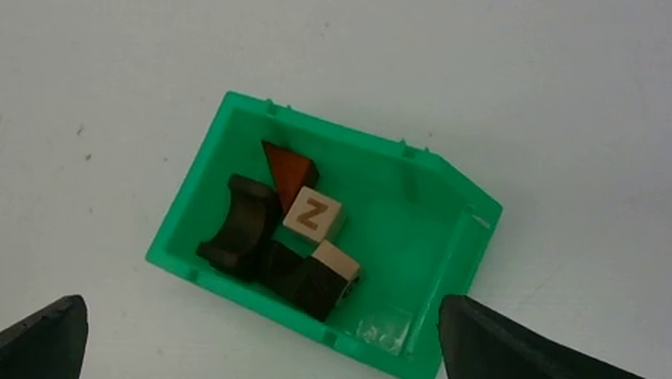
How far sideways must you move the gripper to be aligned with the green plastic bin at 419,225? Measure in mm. Approximately 99 mm right.
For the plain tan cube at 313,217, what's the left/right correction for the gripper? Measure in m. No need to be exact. About 0.03 m right, I think.
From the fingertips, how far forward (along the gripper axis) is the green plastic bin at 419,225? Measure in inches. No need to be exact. I'd say 7 in.
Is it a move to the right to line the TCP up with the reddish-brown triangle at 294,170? yes
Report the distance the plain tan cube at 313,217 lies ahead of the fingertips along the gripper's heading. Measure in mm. The plain tan cube at 313,217 is 165 mm ahead.
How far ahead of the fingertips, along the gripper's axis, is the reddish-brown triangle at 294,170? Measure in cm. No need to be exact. Roughly 20 cm ahead of the tips.
